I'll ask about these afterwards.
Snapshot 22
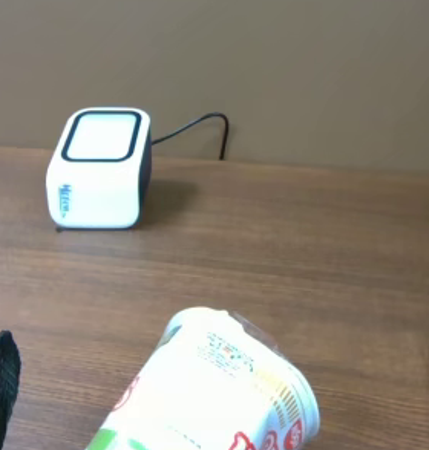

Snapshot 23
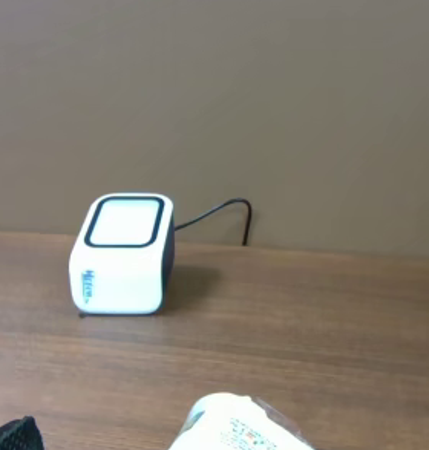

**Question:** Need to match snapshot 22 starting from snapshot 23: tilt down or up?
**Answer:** Down

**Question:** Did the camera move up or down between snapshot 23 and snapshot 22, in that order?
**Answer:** Down

